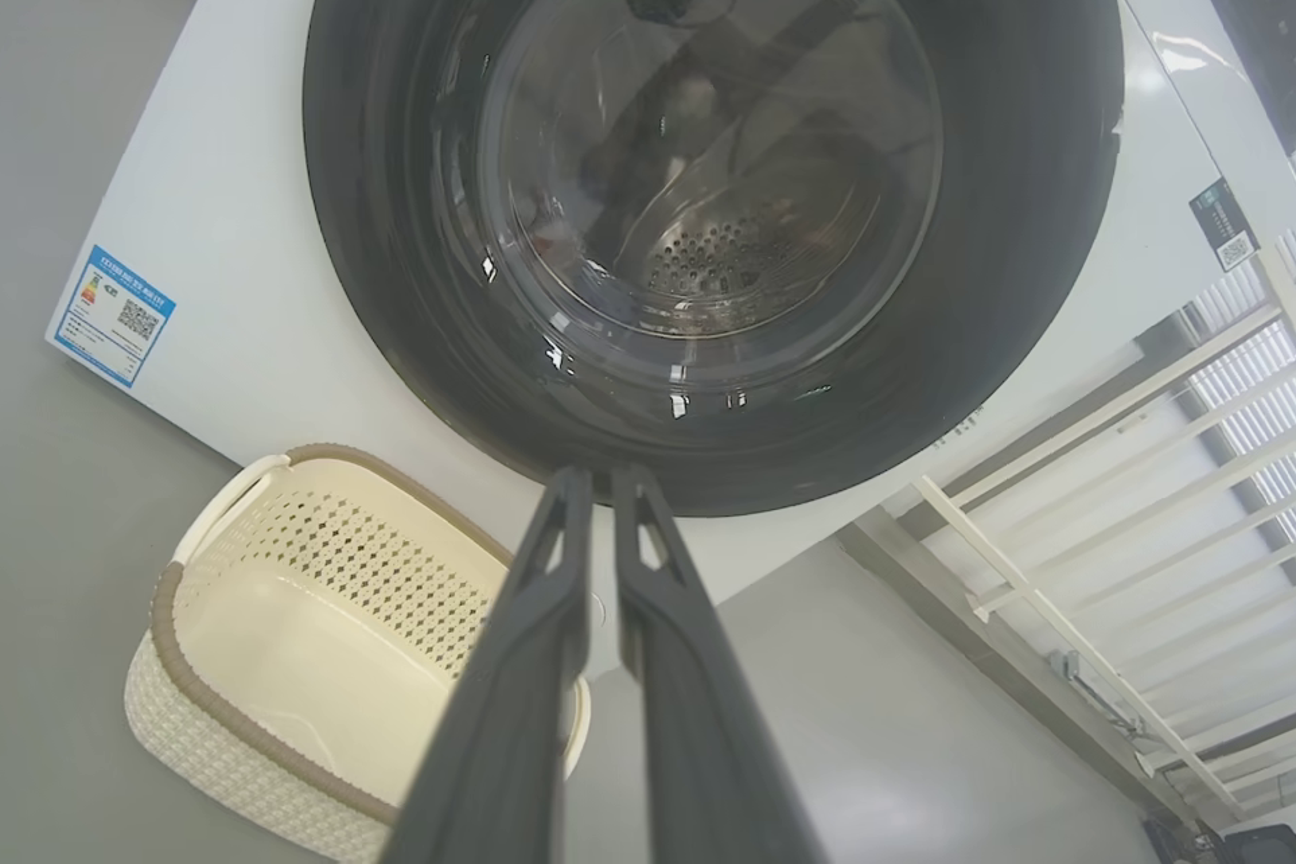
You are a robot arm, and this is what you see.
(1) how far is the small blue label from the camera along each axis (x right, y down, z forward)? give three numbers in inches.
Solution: [-14.8, -1.6, 18.9]
